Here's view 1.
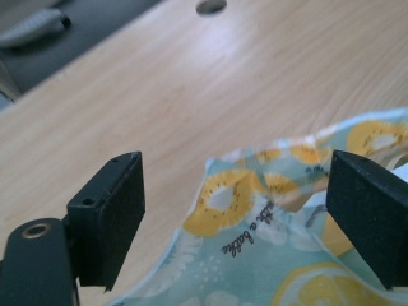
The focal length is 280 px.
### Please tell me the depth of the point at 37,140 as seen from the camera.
364 mm

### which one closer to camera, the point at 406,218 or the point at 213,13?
the point at 406,218

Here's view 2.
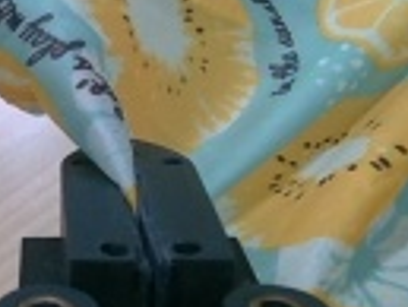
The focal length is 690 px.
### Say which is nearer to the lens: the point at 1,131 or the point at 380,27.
the point at 380,27

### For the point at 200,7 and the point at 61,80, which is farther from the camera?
the point at 200,7

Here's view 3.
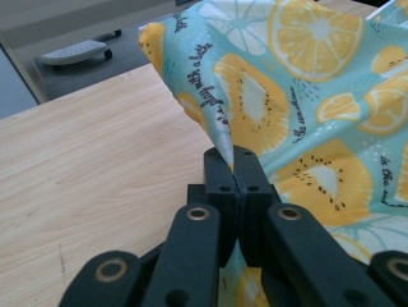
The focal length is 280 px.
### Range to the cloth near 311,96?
174 mm

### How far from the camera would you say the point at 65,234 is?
262 mm

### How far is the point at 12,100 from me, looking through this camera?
1195 mm

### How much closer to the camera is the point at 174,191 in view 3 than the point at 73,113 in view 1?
90 mm

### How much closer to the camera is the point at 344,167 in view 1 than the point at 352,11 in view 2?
85 mm

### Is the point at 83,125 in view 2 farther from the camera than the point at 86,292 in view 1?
no

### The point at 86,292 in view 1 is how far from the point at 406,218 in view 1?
264 mm

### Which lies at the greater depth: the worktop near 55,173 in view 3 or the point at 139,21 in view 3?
the point at 139,21 in view 3

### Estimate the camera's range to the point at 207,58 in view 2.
150 mm

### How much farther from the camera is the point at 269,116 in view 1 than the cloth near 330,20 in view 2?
129 mm

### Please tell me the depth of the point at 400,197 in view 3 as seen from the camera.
178 mm

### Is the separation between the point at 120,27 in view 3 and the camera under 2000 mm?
yes

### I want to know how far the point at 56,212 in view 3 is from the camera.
281 mm

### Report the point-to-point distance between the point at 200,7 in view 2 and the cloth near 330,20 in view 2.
34 mm

